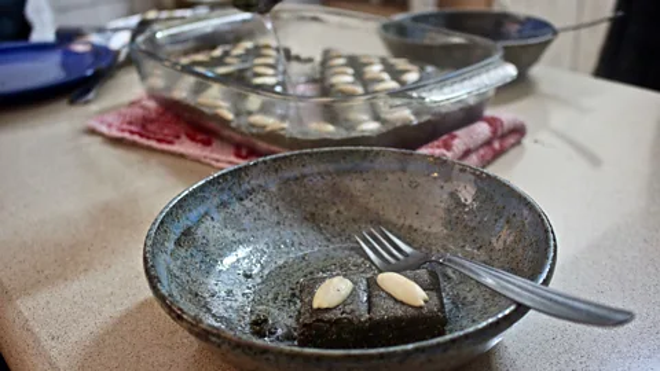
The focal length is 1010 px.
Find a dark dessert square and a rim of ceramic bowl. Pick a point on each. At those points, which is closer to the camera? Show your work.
Dark dessert square: pixel (371, 315), depth ≈ 51.0 cm
Rim of ceramic bowl: pixel (395, 349), depth ≈ 45.5 cm
Compare the depths: 45.5 < 51.0
Closer: rim of ceramic bowl
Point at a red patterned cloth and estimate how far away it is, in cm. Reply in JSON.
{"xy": [228, 151], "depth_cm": 79.8}
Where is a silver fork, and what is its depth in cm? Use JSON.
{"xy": [492, 279], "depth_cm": 51.3}
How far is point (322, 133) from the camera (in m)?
0.743
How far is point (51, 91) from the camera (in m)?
0.955
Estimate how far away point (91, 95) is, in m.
0.960
